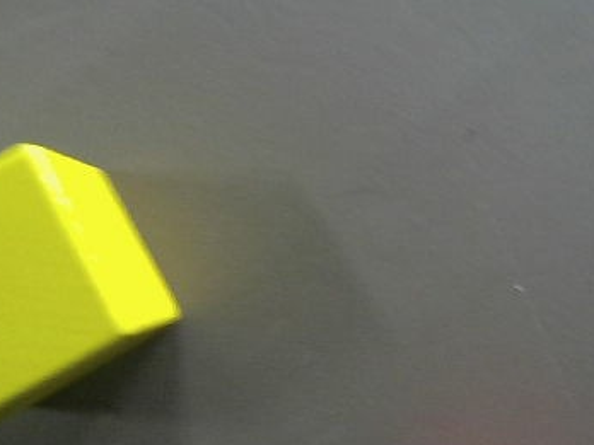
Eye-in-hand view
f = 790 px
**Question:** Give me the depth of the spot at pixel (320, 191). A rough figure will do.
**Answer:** Maybe 224 millimetres.

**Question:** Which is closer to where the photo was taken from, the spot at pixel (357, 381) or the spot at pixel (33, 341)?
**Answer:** The closer one is the spot at pixel (33, 341).

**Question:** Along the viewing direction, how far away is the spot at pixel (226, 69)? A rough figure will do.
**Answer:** Approximately 228 millimetres.

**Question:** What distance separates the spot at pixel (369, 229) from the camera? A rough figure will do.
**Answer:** Somewhere near 223 millimetres.

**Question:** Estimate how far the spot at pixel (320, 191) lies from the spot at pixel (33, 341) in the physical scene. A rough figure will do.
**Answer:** I get 85 millimetres.

